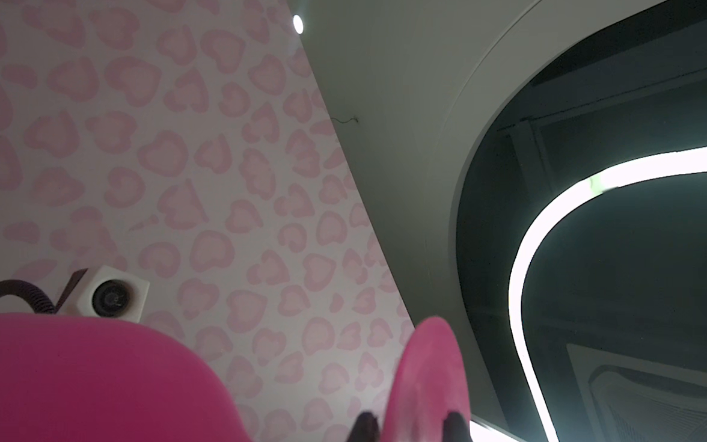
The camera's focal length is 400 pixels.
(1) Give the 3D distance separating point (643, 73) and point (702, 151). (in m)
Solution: 0.614 meters
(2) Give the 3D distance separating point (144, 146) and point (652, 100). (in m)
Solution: 1.999 meters
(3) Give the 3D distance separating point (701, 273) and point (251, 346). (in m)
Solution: 1.946 meters
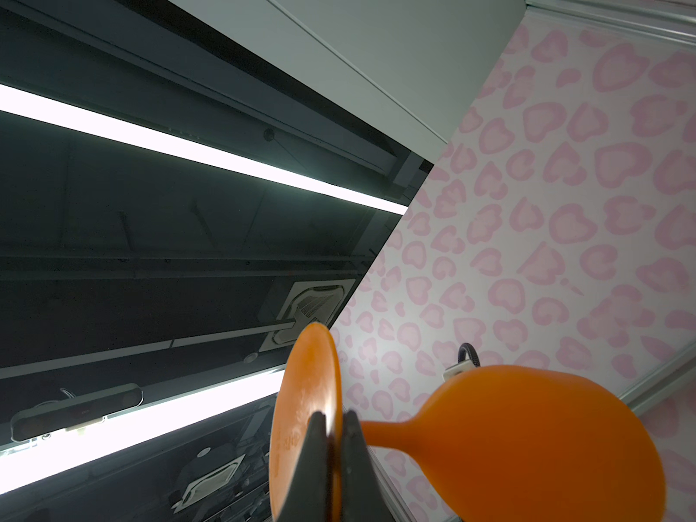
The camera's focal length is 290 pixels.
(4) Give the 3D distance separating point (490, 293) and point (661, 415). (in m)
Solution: 0.303 meters
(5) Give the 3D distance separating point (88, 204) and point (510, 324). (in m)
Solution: 2.577 meters
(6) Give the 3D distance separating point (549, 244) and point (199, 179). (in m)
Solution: 2.447 meters
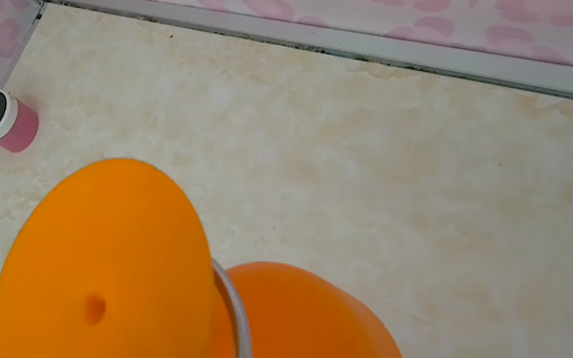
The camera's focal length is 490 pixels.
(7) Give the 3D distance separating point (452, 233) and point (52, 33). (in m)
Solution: 0.540 meters
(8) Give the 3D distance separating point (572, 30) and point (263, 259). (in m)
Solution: 0.287 meters
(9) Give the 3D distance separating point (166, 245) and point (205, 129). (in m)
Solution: 0.409 meters
